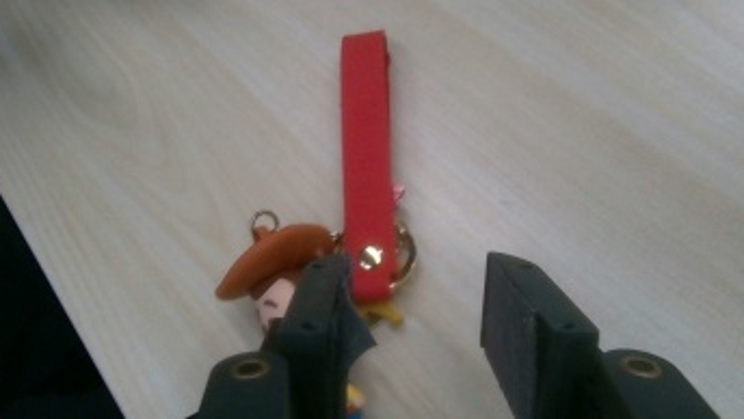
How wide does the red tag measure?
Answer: 0.015 meters
